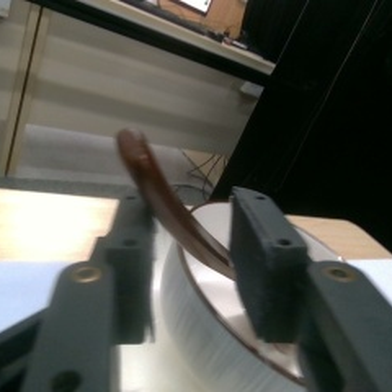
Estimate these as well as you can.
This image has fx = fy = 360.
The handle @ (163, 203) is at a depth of nine centimetres.
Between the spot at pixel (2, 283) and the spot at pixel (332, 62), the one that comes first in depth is the spot at pixel (2, 283).
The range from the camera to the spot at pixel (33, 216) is twenty-six centimetres.
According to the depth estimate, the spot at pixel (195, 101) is one hundred sixty-one centimetres from the camera.
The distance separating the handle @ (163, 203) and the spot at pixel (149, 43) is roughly ninety-one centimetres.
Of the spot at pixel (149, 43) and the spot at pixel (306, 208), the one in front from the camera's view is the spot at pixel (149, 43).
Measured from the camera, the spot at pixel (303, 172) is one hundred forty-nine centimetres away.
